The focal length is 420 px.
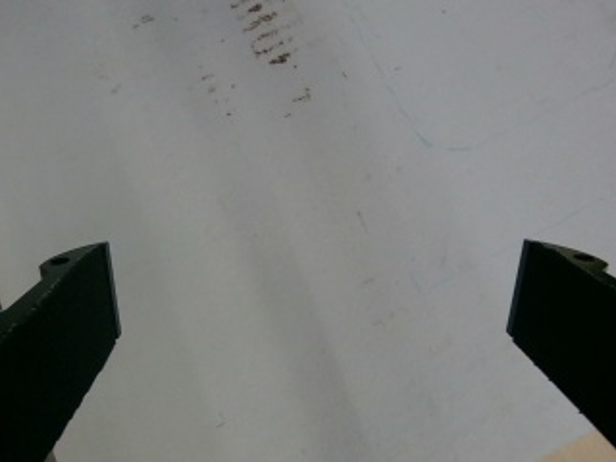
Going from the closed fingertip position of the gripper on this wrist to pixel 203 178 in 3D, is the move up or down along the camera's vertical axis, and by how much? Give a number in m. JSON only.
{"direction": "up", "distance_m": 0.042}

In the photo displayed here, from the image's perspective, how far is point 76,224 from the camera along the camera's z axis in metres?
0.265

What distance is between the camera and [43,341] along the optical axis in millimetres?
67

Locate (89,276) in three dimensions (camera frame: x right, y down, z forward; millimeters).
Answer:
(-46, 10, 84)

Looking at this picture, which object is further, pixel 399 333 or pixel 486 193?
pixel 486 193

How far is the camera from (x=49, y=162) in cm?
27.0

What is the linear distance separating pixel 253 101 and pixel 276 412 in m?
0.209

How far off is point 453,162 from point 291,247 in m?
0.128

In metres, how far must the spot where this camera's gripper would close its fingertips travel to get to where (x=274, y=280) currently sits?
0.165

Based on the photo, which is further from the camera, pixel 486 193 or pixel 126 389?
pixel 486 193

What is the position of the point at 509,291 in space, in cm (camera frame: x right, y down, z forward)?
(13.2, 4.0, 29.1)

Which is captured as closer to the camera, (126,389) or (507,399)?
(126,389)

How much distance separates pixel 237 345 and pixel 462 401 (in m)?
0.147

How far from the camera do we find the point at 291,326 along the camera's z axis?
271 mm

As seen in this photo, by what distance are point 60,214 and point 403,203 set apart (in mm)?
232

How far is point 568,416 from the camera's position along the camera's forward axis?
282mm

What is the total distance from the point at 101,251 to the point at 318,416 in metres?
0.213

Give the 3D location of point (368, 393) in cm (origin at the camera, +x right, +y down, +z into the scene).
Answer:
(3.8, 10.3, 26.9)

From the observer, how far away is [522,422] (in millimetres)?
278

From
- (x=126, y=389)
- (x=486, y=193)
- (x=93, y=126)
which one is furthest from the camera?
(x=486, y=193)

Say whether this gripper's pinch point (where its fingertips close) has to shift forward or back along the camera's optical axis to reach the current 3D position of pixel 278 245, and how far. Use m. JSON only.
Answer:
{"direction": "forward", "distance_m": 0.166}

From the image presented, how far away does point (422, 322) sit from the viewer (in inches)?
11.06

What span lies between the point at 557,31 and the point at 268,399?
337 mm

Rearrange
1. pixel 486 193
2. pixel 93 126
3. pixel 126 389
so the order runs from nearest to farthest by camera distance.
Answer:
1. pixel 126 389
2. pixel 93 126
3. pixel 486 193

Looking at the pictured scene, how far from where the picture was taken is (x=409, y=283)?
28.4cm

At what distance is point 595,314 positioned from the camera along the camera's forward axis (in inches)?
3.17

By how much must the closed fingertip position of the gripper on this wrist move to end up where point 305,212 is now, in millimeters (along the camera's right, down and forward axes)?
(0, -19, 171)
